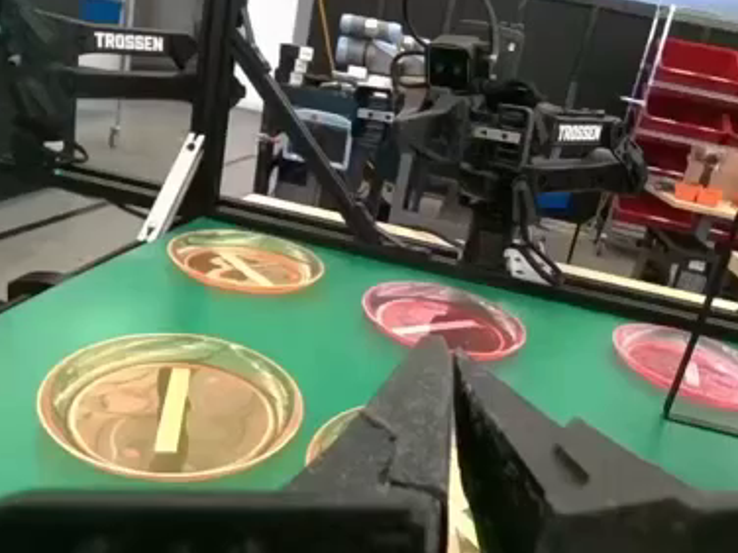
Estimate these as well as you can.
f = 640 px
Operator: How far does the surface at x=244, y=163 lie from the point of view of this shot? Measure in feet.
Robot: 12.8 ft
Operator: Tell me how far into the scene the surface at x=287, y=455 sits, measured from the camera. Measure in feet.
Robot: 1.2 ft
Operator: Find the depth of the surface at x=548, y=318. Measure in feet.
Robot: 2.2 ft
